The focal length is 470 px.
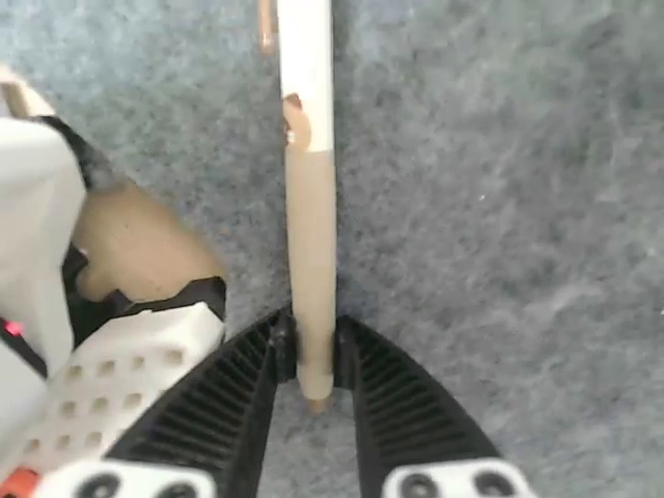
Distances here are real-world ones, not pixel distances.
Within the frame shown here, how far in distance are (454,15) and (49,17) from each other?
94mm

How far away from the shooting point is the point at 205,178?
12.3 centimetres

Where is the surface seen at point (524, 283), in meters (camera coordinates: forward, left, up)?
(0.123, -0.048, -0.009)

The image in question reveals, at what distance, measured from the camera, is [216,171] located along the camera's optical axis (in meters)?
0.12

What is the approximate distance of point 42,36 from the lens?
11.2 centimetres

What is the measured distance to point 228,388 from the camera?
0.331 feet

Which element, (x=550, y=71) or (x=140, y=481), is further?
(x=550, y=71)

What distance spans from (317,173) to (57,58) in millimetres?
70

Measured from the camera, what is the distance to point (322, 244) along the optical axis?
119 mm

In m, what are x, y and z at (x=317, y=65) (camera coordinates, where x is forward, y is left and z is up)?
(0.103, 0.005, 0.040)

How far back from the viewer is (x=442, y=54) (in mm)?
106

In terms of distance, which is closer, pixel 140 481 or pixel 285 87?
pixel 140 481

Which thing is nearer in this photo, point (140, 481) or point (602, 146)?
point (140, 481)

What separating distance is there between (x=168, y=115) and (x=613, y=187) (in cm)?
11.0

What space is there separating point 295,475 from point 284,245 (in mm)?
82

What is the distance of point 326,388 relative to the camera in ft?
0.43

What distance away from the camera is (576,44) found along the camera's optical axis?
10.3cm

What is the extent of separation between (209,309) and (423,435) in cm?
7.6

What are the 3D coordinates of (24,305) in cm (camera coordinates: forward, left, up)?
(10.6, 7.2, -1.3)

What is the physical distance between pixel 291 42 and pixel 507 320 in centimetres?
8.9

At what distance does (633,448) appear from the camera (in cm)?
13.7
